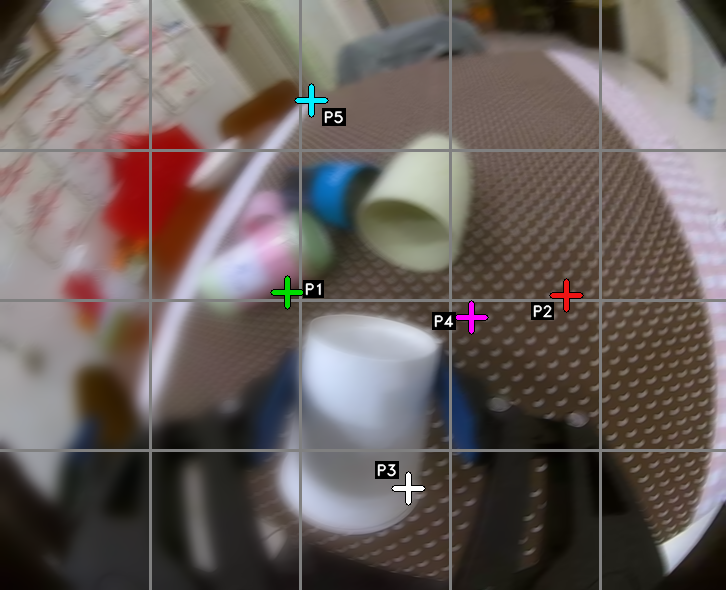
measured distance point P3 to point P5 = 84.2 centimetres
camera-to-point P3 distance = 9.9 centimetres
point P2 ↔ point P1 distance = 25.5 centimetres
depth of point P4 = 19.3 centimetres
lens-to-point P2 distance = 16.6 centimetres
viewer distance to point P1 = 28.4 centimetres
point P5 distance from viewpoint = 66.4 centimetres
